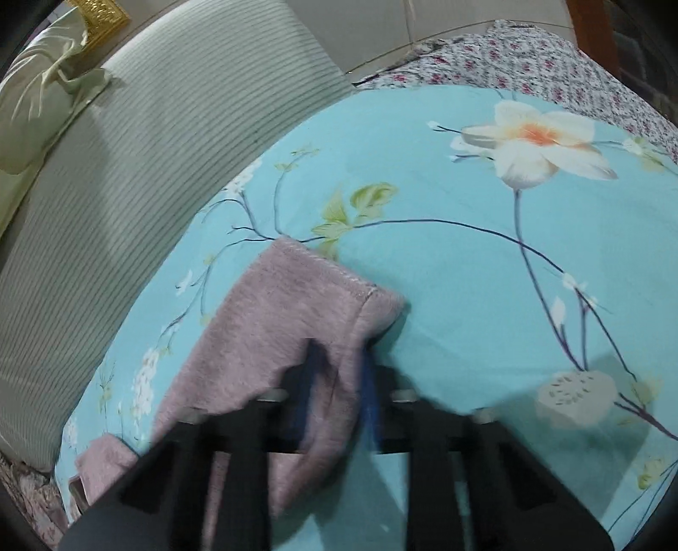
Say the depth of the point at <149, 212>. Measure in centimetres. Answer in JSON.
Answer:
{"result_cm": 44.3}
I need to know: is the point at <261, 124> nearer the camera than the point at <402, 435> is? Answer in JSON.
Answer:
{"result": false}
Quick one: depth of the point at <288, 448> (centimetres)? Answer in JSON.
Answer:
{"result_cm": 6.5}
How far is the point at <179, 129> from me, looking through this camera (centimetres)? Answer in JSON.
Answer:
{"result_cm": 44.4}
